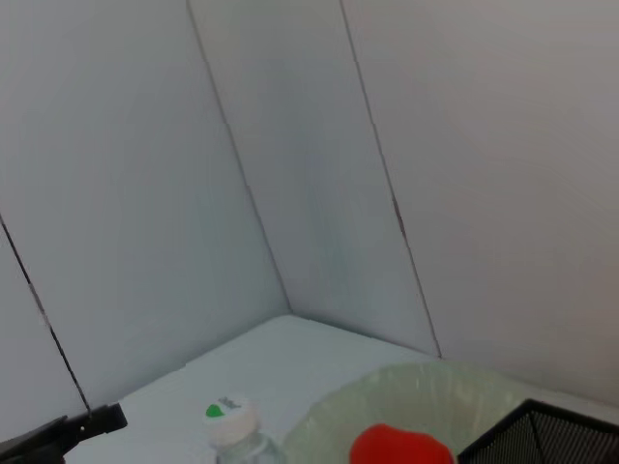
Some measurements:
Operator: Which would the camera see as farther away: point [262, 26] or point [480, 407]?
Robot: Farther: point [262, 26]
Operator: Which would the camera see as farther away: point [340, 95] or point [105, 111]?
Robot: Farther: point [105, 111]
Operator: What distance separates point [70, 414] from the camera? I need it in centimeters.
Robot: Maybe 85.8 cm.
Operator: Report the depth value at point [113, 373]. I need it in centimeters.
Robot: Estimated at 88.8 cm.
